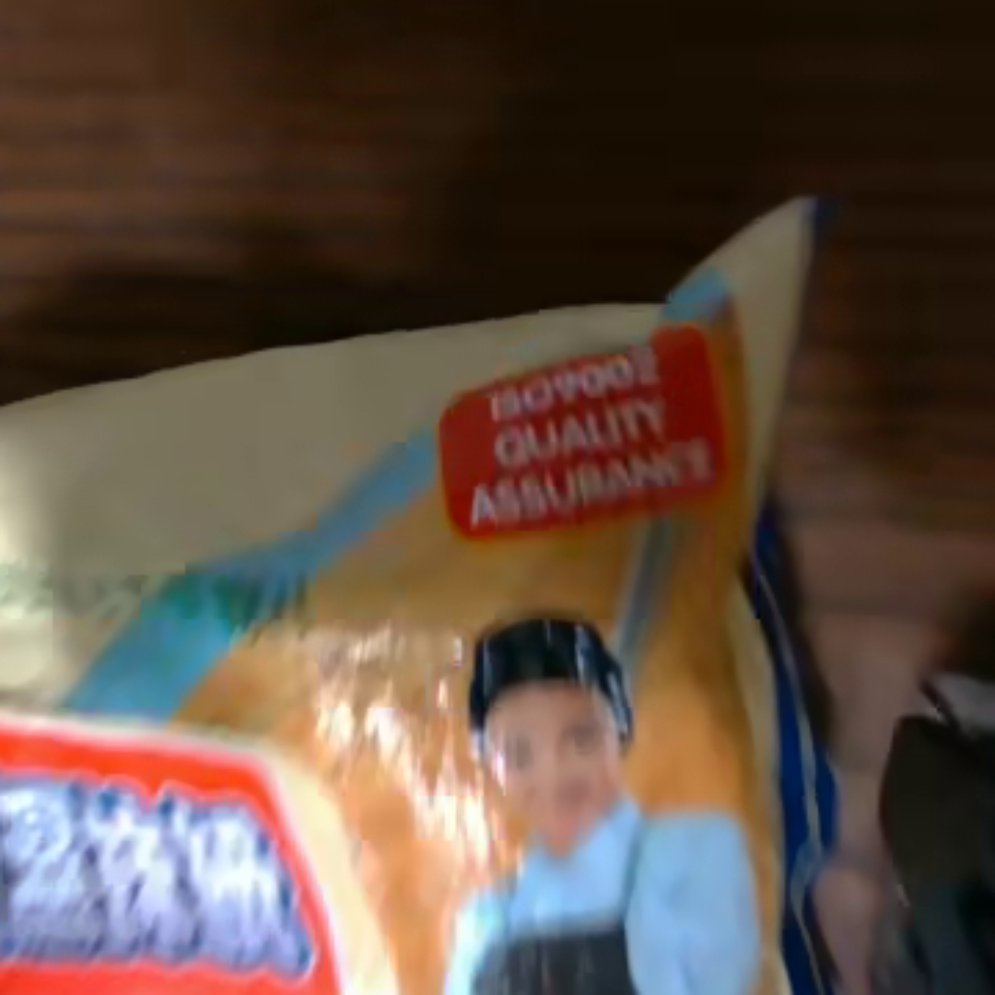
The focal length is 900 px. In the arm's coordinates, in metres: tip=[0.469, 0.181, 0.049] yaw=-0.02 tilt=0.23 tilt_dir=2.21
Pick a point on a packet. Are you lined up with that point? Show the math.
Packet: pixel (216, 637)
Where the gripper would land: (401, 800)
Gap right in the image ≈ -0.020 m
Gap up in the image ≈ 0.018 m
Image right, in the arm's axes = (cos(yaw), sin(yaw)) = (cos(-0.02), sin(-0.02)) = (1.000, -0.020)
Image up, in the arm's axes = (-sin(yaw), cos(yaw)) = (0.020, 1.000)
Move = gap right · image right + gap up · image up = -0.020 · (1.000, -0.020) + 0.018 · (0.020, 1.000) = (-0.020, 0.018) m
Goal = tip + move = (0.469, 0.181) + (-0.020, 0.018) = (0.449, 0.199) m
Distance to move = √((-0.020)² + 0.018²) = 0.027 m
Lined up (within 0.02 m)? 0.027 ≥ 0.02, so no
